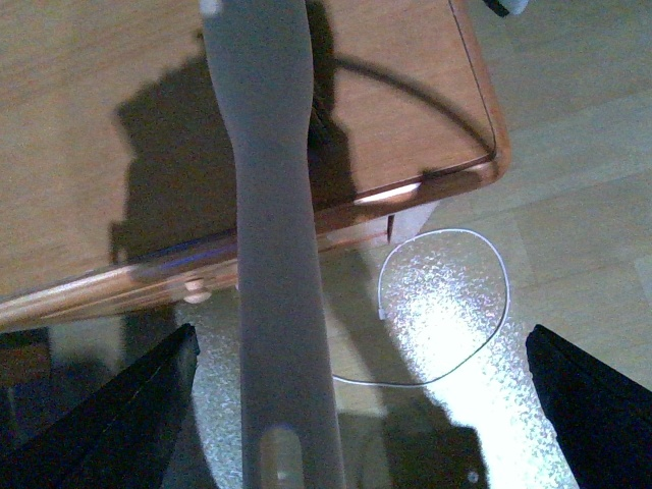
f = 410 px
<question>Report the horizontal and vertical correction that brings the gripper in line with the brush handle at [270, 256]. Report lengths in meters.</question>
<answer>0.023 m to the left, 0.014 m up.</answer>
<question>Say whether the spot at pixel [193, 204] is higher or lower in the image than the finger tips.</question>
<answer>Higher.</answer>
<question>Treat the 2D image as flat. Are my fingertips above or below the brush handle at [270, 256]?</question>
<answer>Below.</answer>
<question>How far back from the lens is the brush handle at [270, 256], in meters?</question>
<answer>0.108 m.</answer>
